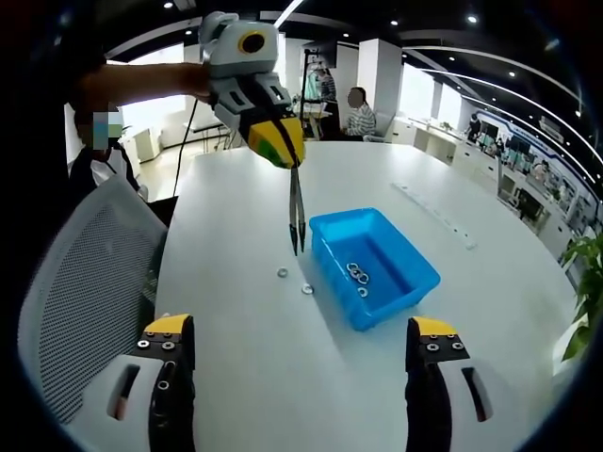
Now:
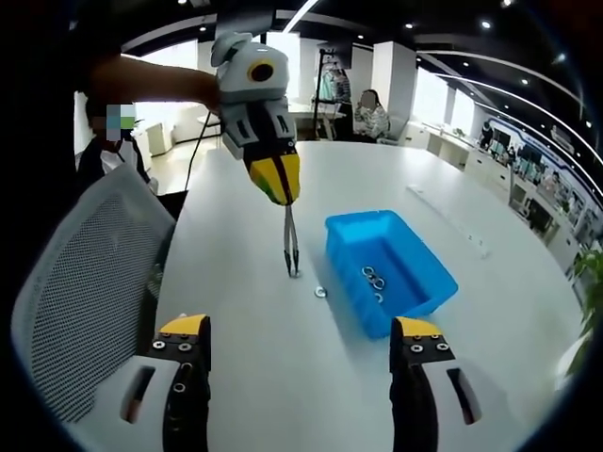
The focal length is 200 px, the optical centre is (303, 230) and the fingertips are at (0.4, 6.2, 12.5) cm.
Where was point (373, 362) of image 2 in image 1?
[360, 353]
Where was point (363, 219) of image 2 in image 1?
[346, 218]
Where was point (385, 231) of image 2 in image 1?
[369, 228]
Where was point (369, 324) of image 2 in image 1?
[354, 317]
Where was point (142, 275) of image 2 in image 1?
[138, 282]
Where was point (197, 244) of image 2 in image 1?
[189, 250]
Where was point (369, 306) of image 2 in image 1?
[354, 300]
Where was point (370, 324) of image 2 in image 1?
[355, 317]
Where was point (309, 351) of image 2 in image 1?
[298, 345]
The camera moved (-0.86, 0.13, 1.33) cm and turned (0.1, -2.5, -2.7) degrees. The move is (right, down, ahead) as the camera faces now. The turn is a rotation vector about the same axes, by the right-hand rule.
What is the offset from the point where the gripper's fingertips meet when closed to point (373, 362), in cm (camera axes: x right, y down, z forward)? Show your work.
Match in image 1: (360, 353)
Lens distortion: too large to triangulate
Estimated depth ≈ 16.6 cm
Right of the camera ≈ 7.4 cm
Down from the camera ≈ 13.8 cm
From the fingertips = (right, down, depth) − fingertips = (7.4, 13.8, 16.6) − (0.4, 6.2, 12.5) = (7.0, 7.6, 4.1) cm
Between the fingers? no
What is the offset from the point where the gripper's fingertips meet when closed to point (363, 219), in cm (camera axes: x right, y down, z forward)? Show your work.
Match in image 1: (346, 218)
Lens distortion: small
Without the rotation = (346, 218) rotated by (-0.1, 2.5, 2.7) degrees = (356, 220)
Parallax in x = 356 − 363 = -7 px, too small to triangulate
Estimated depth ≈ 28.8 cm
Right of the camera ≈ 9.0 cm
Down from the camera ≈ -1.6 cm
From the fingertips = (right, down, depth) − fingertips = (9.0, -1.6, 28.8) − (0.4, 6.2, 12.5) = (8.6, -7.8, 16.3) cm
Between the fingers? no
